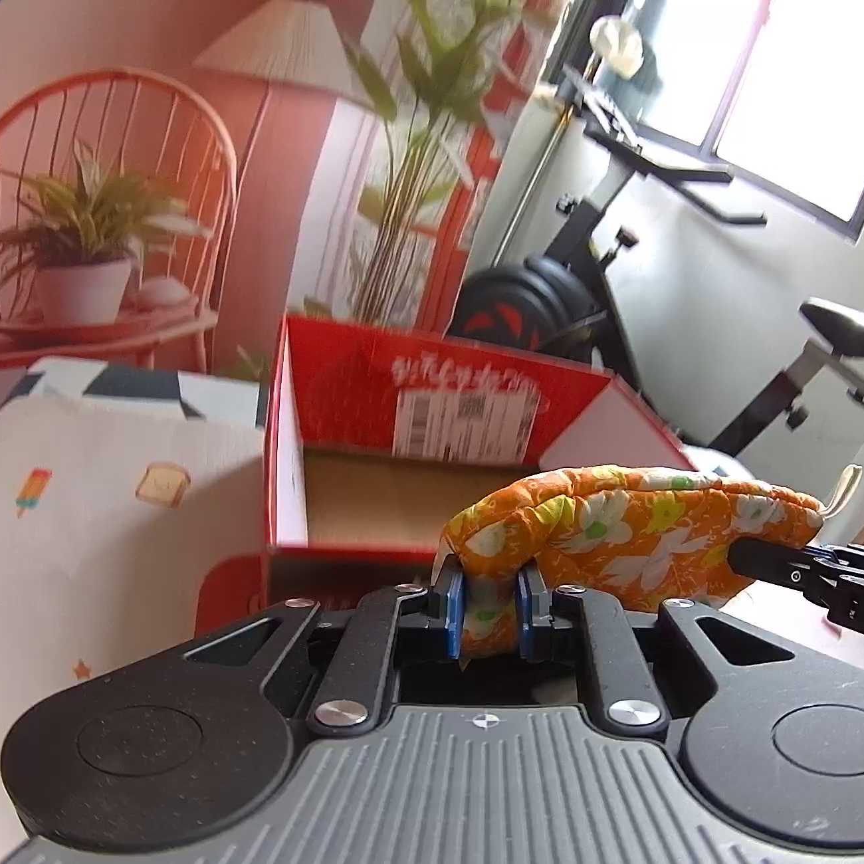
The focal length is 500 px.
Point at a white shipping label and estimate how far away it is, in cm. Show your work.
Position in the image: (438, 424)
Edge pixels: (395, 426), (532, 426)
Span in the image = 532 − 395 = 137 px
Physical span ≈ 12.9 cm
Distance from the camera = focal length × physical span / span in the image = 500 × 12.9 / 137 = 47.1 cm
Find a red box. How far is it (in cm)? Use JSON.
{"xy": [391, 430], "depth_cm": 42.3}
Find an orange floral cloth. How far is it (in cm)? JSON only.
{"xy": [646, 535], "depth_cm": 16.6}
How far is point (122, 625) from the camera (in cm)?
22.8
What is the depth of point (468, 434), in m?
0.451
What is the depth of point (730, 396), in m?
1.167
